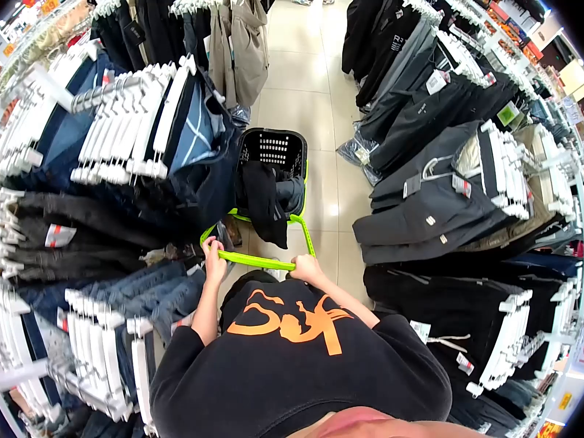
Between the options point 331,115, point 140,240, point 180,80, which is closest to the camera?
point 180,80

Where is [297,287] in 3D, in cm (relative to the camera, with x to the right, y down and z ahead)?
(1.3, 16.1, 51.3)

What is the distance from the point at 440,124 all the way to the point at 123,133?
1242mm

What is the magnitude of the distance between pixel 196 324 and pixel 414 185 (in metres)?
0.845

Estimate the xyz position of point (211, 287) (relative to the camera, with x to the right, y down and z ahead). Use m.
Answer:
(-0.195, 0.166, 0.508)

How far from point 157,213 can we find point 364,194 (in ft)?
4.328

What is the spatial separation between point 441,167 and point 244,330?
0.800 metres

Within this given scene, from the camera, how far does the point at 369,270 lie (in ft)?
4.331

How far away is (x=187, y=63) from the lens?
0.371 metres

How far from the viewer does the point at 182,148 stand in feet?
1.468

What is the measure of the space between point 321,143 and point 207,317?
1459 mm

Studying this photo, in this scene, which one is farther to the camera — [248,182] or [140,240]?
[248,182]

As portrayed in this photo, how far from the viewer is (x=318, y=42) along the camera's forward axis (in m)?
1.841

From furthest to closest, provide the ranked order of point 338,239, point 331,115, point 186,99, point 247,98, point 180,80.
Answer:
point 331,115 → point 338,239 → point 247,98 → point 186,99 → point 180,80

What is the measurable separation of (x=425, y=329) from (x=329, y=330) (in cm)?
68.6

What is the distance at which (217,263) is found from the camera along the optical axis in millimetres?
549

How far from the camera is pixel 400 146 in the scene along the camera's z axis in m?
1.189

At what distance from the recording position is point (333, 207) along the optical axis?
1.525 meters

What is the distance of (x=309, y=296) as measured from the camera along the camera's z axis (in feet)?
1.585

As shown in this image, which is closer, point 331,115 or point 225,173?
point 225,173

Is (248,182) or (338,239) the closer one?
(248,182)

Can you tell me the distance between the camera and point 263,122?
1.589 metres

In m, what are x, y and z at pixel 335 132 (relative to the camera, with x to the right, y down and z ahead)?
(0.349, -0.679, 1.645)
